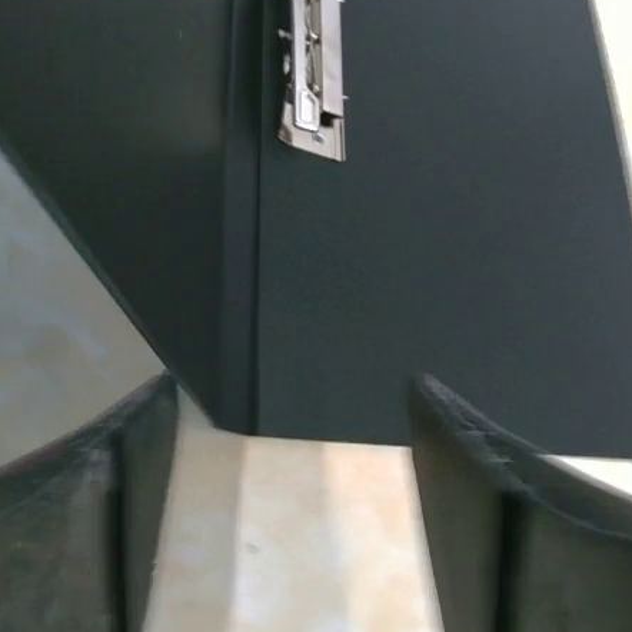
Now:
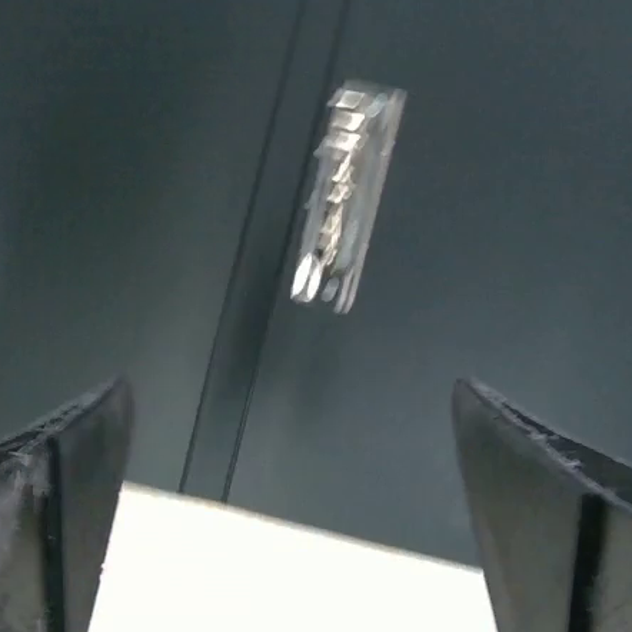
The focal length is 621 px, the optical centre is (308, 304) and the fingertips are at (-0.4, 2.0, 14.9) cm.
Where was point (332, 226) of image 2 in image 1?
[313, 66]
